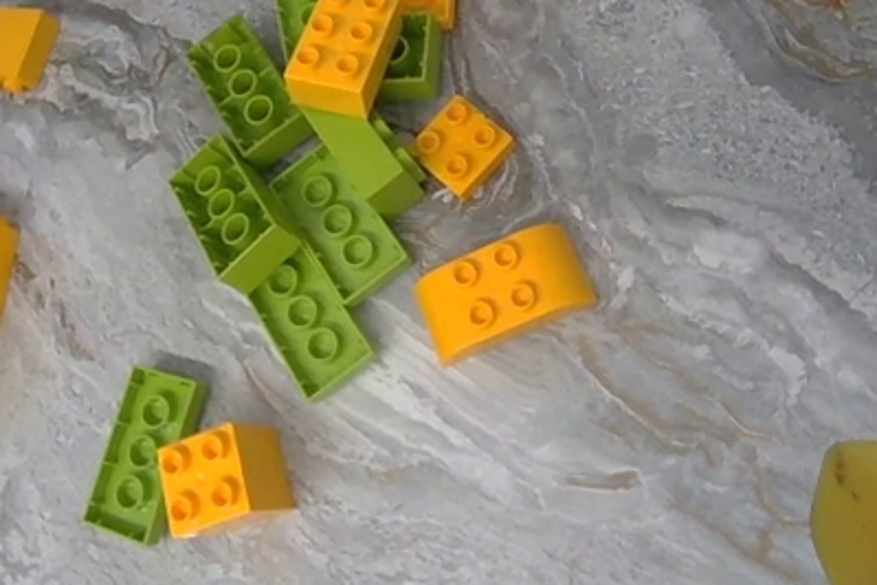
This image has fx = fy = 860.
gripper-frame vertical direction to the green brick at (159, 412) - down
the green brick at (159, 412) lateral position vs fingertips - 9.3 centimeters to the left
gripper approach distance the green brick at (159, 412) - 20.5 centimeters
